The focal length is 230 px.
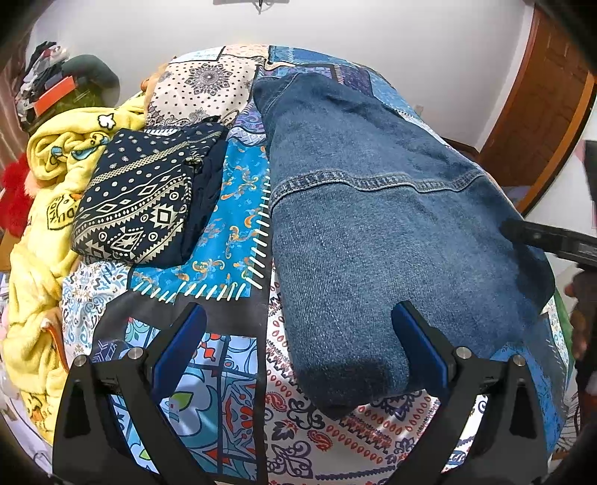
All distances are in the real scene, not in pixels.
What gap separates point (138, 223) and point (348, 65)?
2.143 ft

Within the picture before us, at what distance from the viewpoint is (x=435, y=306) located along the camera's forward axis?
10.5 cm

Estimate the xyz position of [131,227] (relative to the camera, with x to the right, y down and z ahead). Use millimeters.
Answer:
(-192, -16, 212)

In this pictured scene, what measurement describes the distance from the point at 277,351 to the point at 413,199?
0.140 m

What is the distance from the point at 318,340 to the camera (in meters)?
0.099

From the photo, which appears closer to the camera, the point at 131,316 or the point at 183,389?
the point at 183,389

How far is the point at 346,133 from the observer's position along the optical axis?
0.177 m

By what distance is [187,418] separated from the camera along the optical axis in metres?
0.100

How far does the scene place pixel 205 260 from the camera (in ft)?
0.666

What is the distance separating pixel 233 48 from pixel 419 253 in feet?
2.286

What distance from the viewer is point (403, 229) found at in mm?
131

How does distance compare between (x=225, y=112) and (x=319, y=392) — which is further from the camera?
(x=225, y=112)

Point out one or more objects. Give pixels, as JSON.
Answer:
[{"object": "wooden door", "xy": [541, 123]}, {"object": "yellow fleece blanket", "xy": [40, 261]}, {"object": "white wall", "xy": [410, 45]}]

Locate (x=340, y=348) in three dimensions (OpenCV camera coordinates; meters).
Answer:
(0.019, 0.048, 0.094)

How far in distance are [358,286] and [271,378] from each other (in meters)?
0.080

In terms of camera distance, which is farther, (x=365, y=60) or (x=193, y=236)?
(x=365, y=60)

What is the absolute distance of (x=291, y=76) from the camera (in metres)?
0.209

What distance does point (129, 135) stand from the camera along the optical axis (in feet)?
0.895
